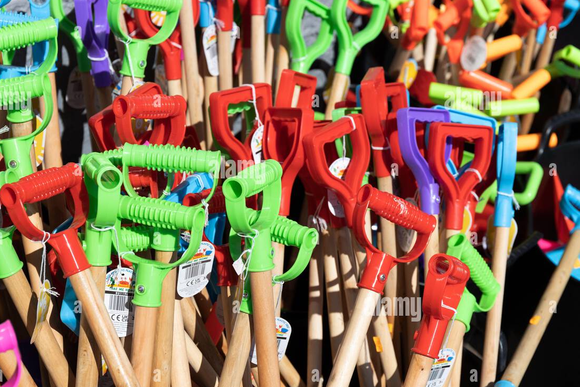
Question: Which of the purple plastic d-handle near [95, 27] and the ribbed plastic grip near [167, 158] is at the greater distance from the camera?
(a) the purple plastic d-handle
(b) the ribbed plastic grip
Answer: (a) the purple plastic d-handle

